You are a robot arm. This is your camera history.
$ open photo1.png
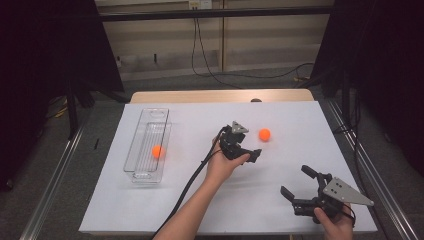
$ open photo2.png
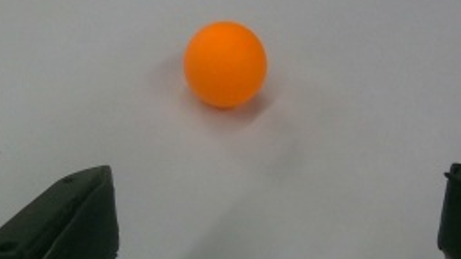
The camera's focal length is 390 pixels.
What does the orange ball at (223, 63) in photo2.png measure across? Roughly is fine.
roughly 39 millimetres
